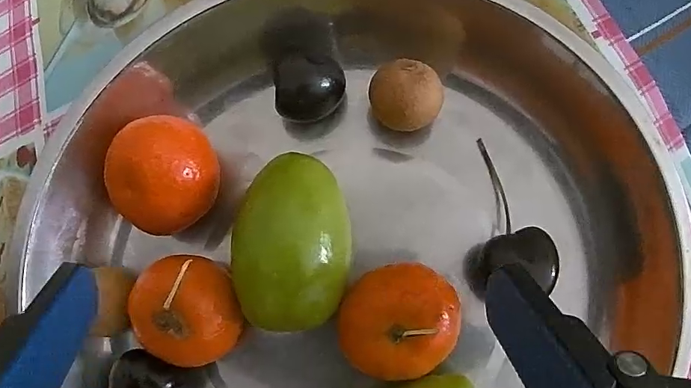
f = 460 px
Query: If the brown longan were picked up and set down at the steel bowl at <658, 220>, which way would it have moved across the image: left or right? Return JSON.
Result: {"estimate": "right"}
Query: Compared with 0.01 meters, is the brown longan wider? Return JSON.
Result: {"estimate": true}
Query: Down or up in the picture: which way must the steel bowl at <658, 220> go to end up at the brown longan? Return JSON.
Result: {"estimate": "up"}
